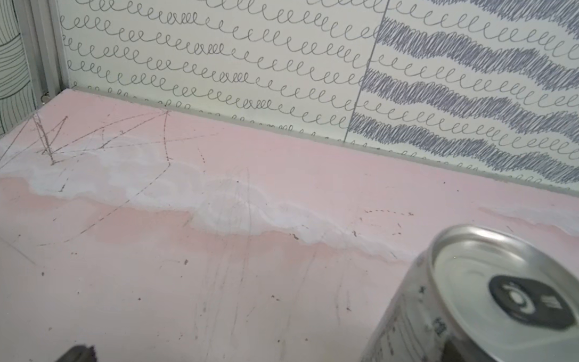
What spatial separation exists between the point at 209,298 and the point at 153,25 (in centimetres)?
31.7

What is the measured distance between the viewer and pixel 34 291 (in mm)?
232

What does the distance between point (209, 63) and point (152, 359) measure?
325 millimetres

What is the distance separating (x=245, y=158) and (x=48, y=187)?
7.28 inches

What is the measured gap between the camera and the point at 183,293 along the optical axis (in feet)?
0.838

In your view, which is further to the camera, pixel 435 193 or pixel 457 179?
pixel 457 179

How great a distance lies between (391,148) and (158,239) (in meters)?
0.328

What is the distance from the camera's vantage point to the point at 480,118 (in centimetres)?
45.9

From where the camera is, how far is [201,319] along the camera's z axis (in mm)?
244

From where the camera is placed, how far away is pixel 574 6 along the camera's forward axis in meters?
0.381

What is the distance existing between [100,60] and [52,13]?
70 millimetres

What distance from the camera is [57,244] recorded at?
0.860 ft

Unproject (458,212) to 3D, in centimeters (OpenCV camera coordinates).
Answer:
(17.7, 3.0, 39.3)

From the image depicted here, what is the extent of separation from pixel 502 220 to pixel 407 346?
0.342 metres

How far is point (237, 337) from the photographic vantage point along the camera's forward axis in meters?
0.240

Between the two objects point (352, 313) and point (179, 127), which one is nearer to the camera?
point (352, 313)

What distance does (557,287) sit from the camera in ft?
0.400

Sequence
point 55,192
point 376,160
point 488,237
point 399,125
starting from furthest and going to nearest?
point 399,125 → point 376,160 → point 55,192 → point 488,237

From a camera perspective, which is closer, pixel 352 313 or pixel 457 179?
pixel 352 313

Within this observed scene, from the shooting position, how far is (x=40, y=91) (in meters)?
0.442

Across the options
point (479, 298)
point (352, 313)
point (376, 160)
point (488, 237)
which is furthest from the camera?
point (376, 160)

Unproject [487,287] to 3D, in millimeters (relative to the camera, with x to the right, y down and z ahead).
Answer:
(60, 30, 115)

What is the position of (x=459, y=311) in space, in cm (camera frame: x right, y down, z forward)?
(4.8, 3.5, 10.8)
